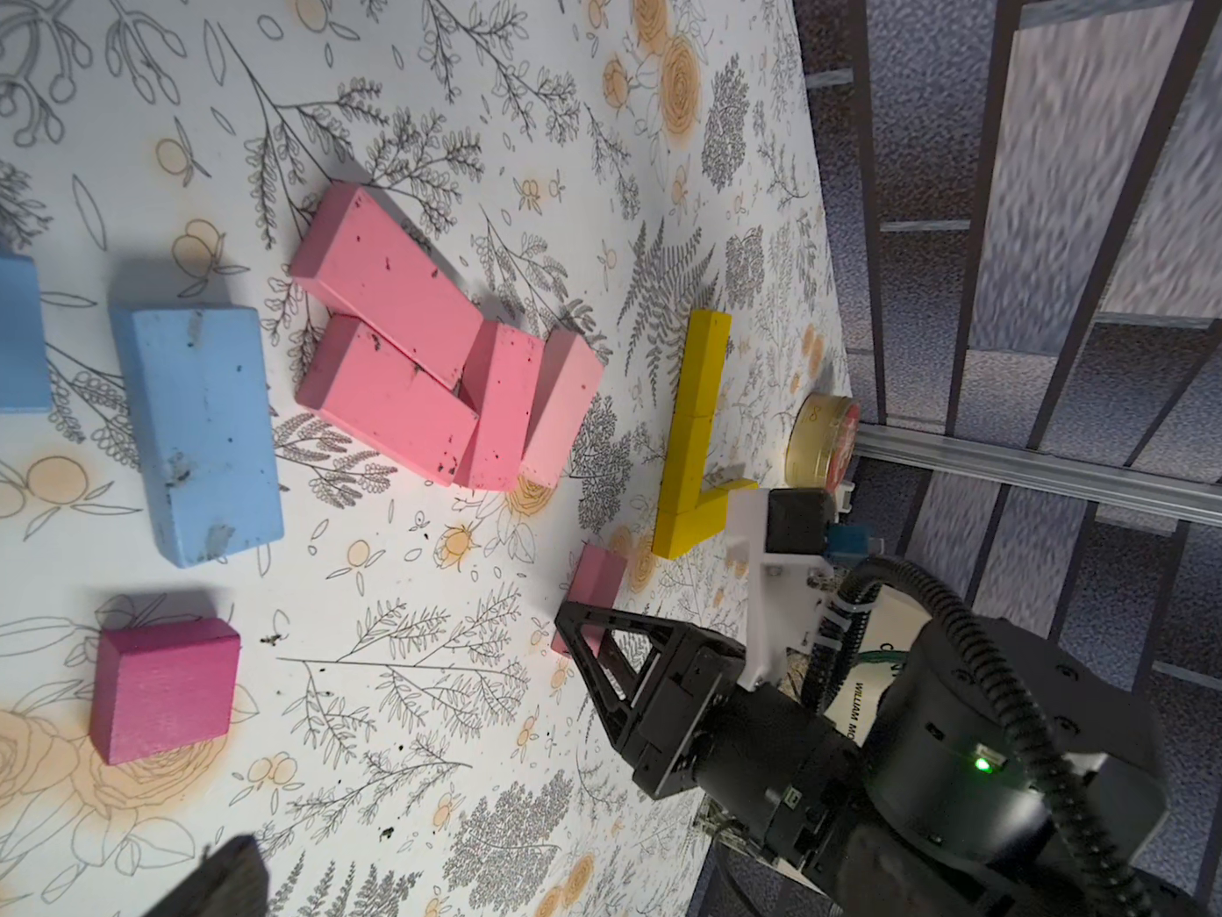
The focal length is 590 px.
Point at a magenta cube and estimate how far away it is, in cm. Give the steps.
Location: (165, 690)
Opposite edges: (157, 624), (173, 750)
Size in the image = sqrt((173 - 157)^2 + (750 - 624)^2) = 127 px
Real size: about 3.2 cm
Depth = focal length * real size / size in the image = 590 * 3.2 / 127 = 14.9 cm
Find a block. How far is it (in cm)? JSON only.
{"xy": [598, 573], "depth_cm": 33.3}
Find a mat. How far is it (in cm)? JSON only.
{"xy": [390, 748], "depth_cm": 25.2}
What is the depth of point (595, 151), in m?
0.256
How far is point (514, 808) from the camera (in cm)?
34.8
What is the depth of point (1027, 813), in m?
0.172
